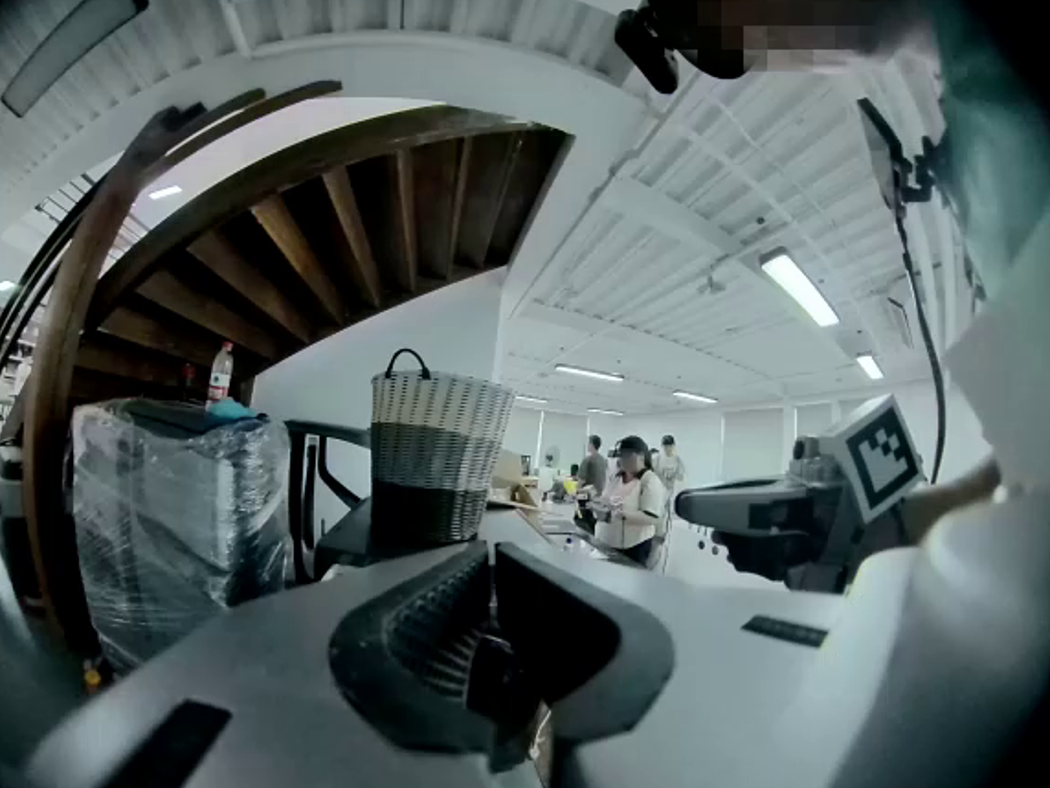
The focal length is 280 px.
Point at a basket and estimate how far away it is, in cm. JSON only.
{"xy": [439, 428], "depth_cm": 66.0}
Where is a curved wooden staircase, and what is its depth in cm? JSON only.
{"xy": [369, 215], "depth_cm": 117.1}
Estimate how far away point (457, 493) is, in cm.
68.1
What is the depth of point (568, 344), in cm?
371.4
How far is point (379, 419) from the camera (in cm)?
71.5
